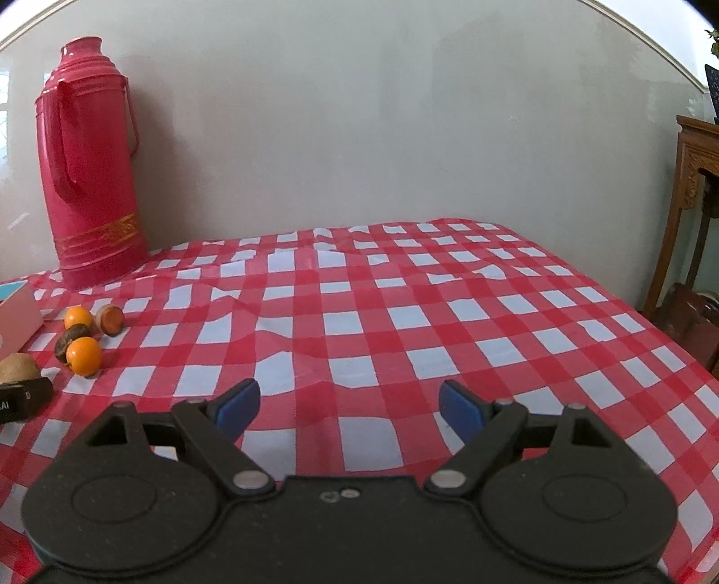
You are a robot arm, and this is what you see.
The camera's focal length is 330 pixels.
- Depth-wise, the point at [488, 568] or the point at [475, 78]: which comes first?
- the point at [488, 568]
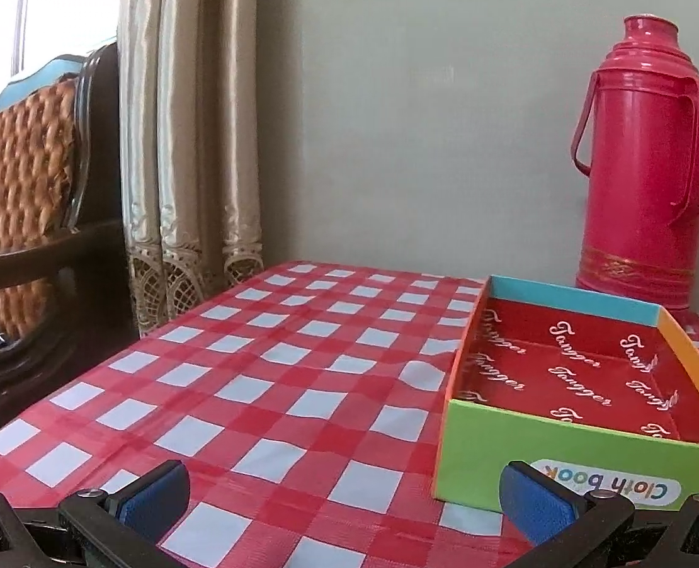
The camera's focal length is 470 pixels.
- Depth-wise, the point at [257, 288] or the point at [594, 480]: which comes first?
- the point at [594, 480]
